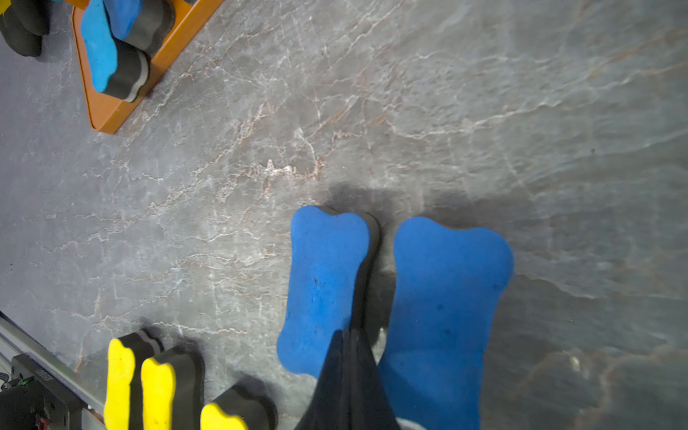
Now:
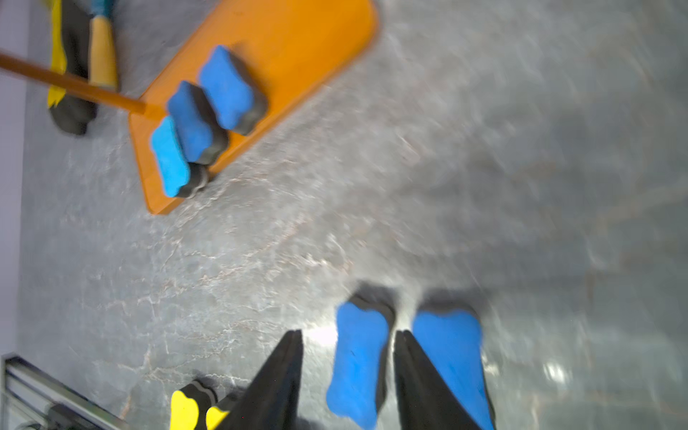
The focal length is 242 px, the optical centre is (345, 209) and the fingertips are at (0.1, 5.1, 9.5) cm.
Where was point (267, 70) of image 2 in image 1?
out of view
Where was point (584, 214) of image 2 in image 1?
out of view
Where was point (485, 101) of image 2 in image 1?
out of view
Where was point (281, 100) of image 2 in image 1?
out of view
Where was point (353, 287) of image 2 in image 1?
[324, 199]
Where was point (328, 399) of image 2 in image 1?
[279, 350]
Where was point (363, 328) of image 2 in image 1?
[334, 243]
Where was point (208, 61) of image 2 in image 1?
out of view
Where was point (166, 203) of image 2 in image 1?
[108, 114]
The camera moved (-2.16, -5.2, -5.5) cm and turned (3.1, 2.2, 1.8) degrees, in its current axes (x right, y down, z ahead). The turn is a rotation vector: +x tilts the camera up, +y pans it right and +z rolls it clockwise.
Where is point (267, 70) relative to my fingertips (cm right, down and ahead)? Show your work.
Same point in image 1: out of view, so can't triangulate
Estimated depth ≈ 21.3 cm
Right of the camera ≈ -6.9 cm
Down from the camera ≈ -11.4 cm
Offset = (right, down, depth) − fingertips = (-6.9, -11.4, 21.3) − (0.1, 5.1, 9.5) = (-7.0, -16.5, 11.8) cm
Between the fingers? no
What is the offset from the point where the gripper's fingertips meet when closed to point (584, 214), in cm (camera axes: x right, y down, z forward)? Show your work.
Same point in image 1: out of view, so can't triangulate
Estimated depth ≈ 13.0 cm
Right of the camera = (x − centre x) × depth ÷ focal length = (584 − 345) × 13.0 ÷ 242 = 12.8 cm
Down from the camera = (y − centre y) × depth ÷ focal length = (214 − 209) × 13.0 ÷ 242 = 0.3 cm
Offset = (right, down, depth) − fingertips = (12.8, 0.3, 13.0) − (0.1, 5.1, 9.5) = (12.7, -4.8, 3.5) cm
Between the fingers? no
